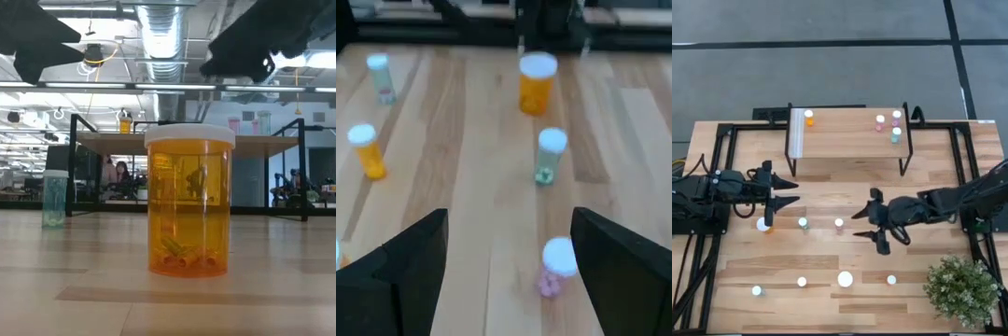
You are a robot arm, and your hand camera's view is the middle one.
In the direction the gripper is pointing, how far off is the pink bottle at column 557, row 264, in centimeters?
7.7 centimeters in the pointing direction.
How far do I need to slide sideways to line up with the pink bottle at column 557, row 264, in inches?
Probably 1.6 inches right.
